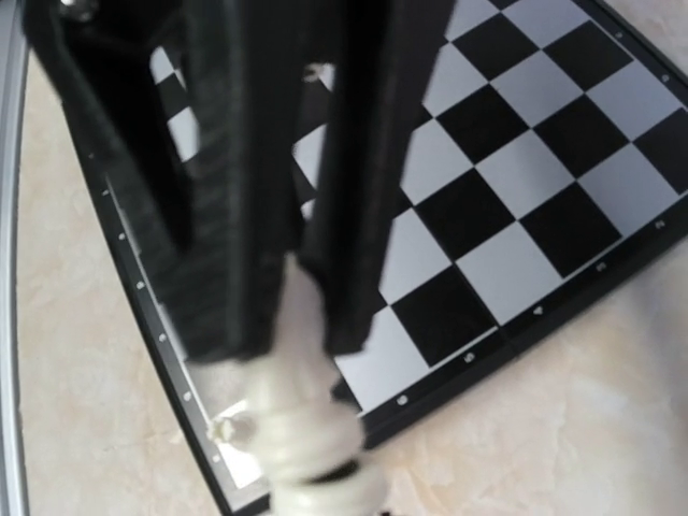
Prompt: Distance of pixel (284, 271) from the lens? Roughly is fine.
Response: Pixel (284, 271) sits about 7 cm away.

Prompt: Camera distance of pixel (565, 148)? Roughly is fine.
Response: Maybe 23 cm.

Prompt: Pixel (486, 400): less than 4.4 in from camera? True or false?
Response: False

